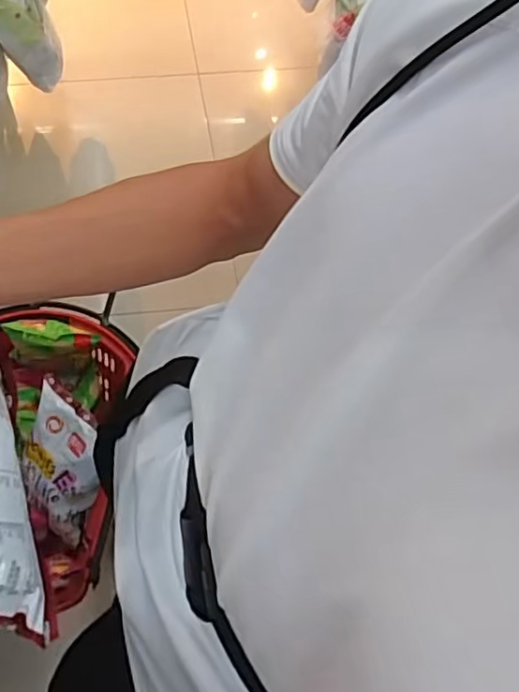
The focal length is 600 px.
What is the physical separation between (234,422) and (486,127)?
21.2cm

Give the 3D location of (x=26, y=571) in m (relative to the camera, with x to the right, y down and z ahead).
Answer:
(-0.131, 0.115, 0.359)

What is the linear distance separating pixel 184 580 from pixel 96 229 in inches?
9.31

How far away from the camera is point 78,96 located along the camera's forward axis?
5.312ft

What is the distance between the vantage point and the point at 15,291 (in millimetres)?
402

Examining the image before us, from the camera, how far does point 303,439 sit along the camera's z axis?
1.014 ft

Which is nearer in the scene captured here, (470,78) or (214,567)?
(470,78)

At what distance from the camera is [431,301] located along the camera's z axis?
0.23 meters

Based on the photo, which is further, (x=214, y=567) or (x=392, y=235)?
(x=214, y=567)

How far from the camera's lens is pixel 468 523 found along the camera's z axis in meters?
0.22

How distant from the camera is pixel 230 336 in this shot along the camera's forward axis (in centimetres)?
37.6

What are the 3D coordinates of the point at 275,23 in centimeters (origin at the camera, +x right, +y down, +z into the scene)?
(6.3, -103.7, 178.8)

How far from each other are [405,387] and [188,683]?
0.31 meters

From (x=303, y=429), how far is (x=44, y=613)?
191 millimetres

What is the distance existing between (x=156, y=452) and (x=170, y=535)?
0.05 m

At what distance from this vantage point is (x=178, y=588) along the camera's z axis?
46.0 cm

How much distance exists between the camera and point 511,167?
212 millimetres

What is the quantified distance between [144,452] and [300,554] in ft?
0.66

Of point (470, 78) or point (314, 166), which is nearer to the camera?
point (470, 78)

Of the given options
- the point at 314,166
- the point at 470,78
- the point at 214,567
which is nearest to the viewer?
the point at 470,78

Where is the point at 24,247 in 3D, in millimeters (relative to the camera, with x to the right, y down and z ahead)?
(-161, -68, 392)

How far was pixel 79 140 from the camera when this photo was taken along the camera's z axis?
159.9 centimetres

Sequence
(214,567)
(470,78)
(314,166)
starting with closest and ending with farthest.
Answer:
(470,78) → (314,166) → (214,567)
